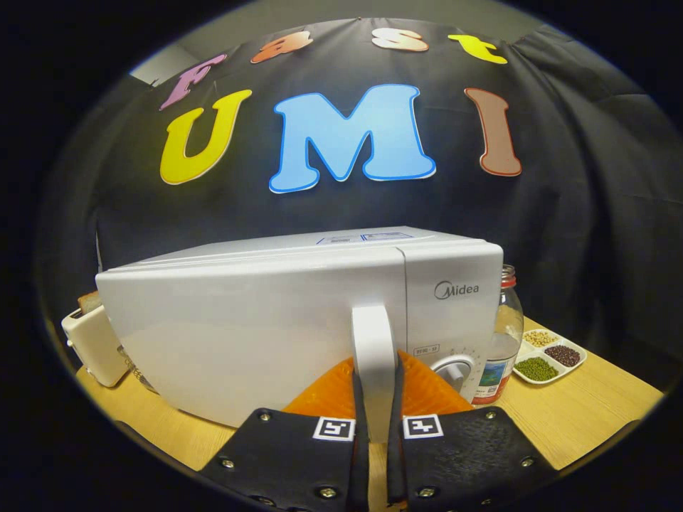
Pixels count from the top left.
**Question:** In this picture, how far from the camera is the red lid at [509, 281]?
A. 0.087 meters B. 0.166 meters
**Answer:** B.

**Question:** From this vantage point, how far off is point [259, 151]?
A. 0.451 meters B. 0.242 meters C. 0.129 meters D. 0.843 meters
**Answer:** A.

**Question:** 0.21 meters — is point [369, 215] closer than that to the camera?
A. No B. Yes
**Answer:** A.

**Question:** How much distance separates the camera from the white microwave at [258, 327]?
A. 0.858 meters B. 0.257 meters C. 0.140 meters D. 0.469 meters
**Answer:** C.

**Question:** Give me the depth of point [506, 326].
A. 0.079 meters B. 0.161 meters
**Answer:** B.

**Question:** From this vantage point, how far off is point [551, 349]?
A. 0.235 meters B. 0.160 meters
**Answer:** A.

**Question:** Determine whether point [417, 178] is positioned at a distance of less than 0.91 meters from the camera.
A. No B. Yes
**Answer:** B.

**Question:** Assess if point [309, 401] is at a larger distance from the camera than point [478, 322].
A. Yes B. No
**Answer:** B.

